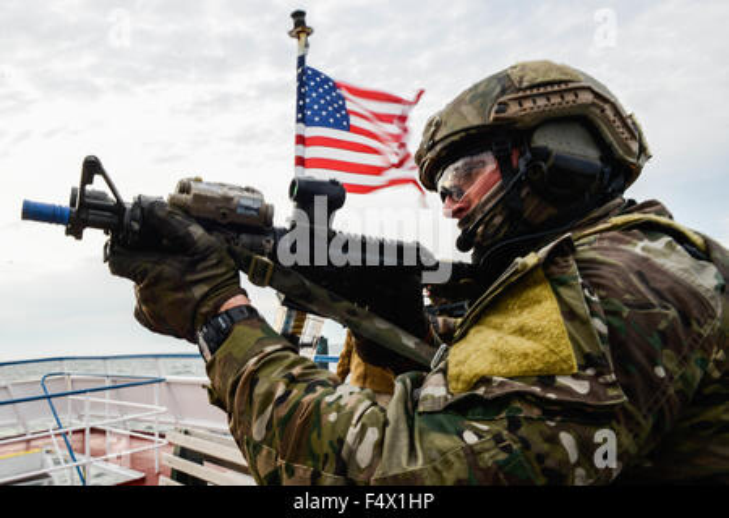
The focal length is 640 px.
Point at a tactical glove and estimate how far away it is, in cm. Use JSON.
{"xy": [177, 272], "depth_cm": 71.9}
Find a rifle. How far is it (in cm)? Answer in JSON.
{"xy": [268, 246], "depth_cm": 80.4}
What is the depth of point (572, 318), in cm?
52.3
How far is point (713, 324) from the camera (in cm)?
53.5
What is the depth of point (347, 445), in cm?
53.7
